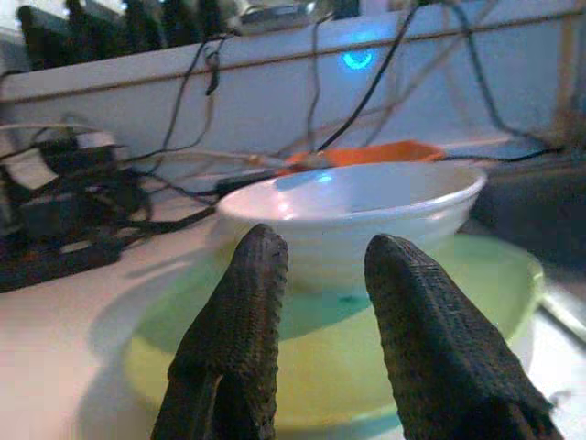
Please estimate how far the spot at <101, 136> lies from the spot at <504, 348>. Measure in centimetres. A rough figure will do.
61 cm
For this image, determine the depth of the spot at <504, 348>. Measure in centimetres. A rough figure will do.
6 cm
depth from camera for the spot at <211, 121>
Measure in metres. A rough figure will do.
0.58 m
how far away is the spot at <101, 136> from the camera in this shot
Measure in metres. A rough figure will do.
0.55 m
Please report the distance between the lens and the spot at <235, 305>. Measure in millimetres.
68 mm
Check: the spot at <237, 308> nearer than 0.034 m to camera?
no
